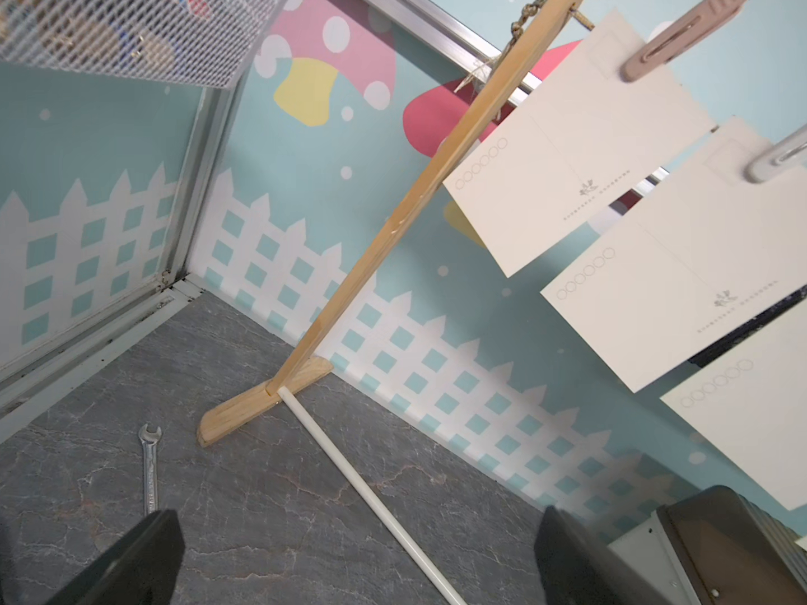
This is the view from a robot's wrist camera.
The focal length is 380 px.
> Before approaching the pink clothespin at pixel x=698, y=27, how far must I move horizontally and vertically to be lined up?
19.6 centimetres to the right; 13.1 centimetres up
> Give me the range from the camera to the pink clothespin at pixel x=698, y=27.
21.3 centimetres
